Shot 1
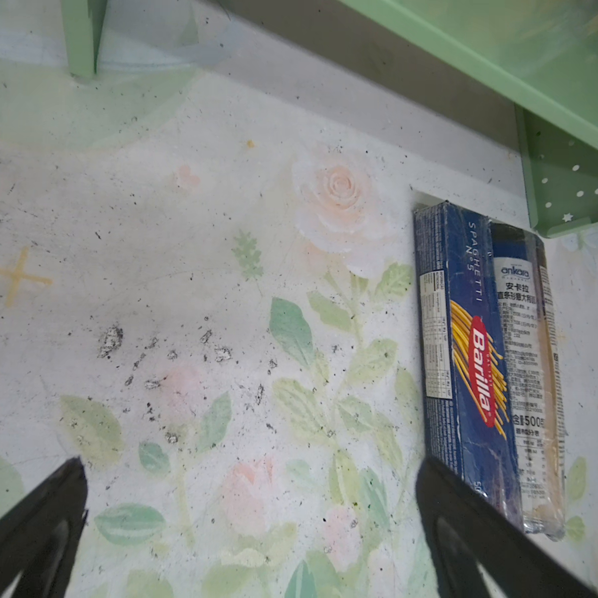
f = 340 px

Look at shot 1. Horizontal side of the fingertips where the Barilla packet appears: right
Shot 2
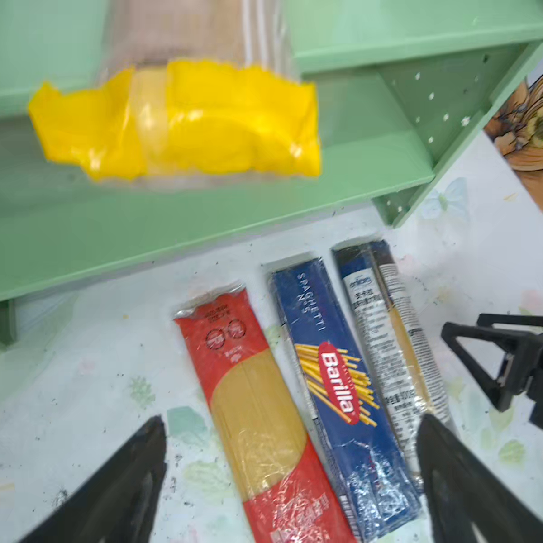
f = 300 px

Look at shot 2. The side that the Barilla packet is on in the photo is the right.
